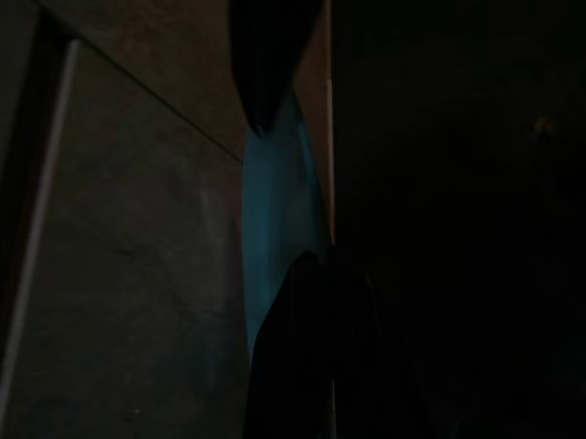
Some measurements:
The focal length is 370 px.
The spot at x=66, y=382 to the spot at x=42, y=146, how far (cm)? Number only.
12.5
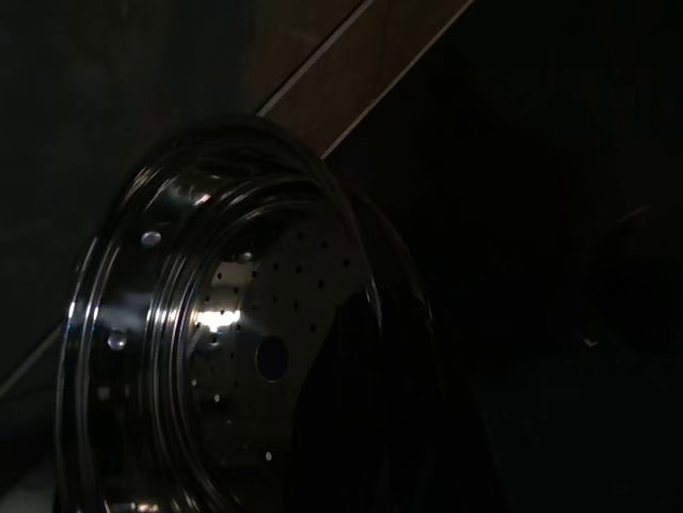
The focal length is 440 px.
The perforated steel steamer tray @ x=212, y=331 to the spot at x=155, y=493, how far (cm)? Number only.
7.6
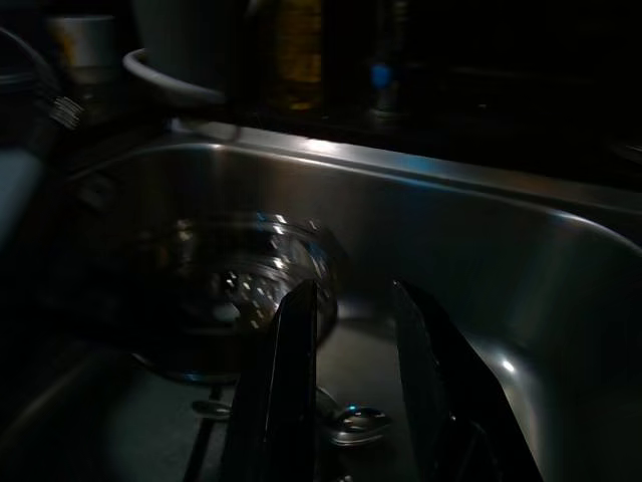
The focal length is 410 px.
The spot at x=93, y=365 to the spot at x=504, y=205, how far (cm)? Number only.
41.0
